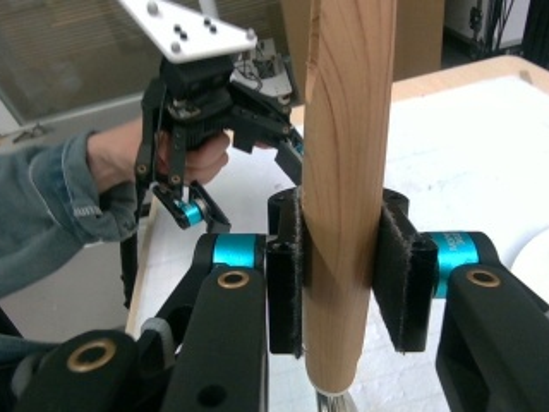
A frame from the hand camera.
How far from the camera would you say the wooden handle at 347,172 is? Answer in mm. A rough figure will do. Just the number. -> 83
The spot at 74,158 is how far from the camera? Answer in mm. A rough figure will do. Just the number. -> 370
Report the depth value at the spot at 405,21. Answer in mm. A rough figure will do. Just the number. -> 1690
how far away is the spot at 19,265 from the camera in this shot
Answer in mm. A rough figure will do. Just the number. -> 382
